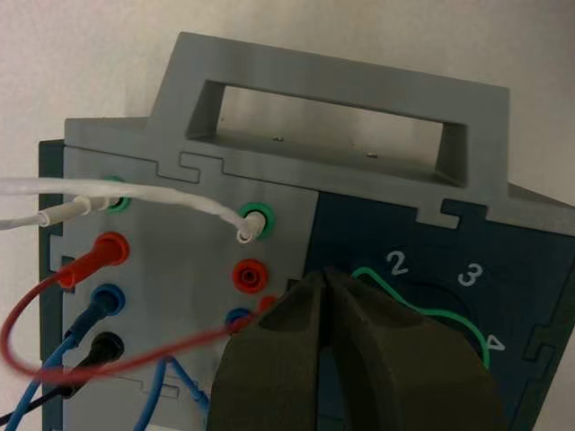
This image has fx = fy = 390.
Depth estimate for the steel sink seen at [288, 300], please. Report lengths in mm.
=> can't see any steel sink
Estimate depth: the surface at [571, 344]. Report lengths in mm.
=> 244 mm
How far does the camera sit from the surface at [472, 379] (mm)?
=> 69 mm
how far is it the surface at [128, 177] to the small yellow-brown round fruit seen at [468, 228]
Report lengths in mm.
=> not in the image
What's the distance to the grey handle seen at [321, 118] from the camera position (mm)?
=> 223 mm
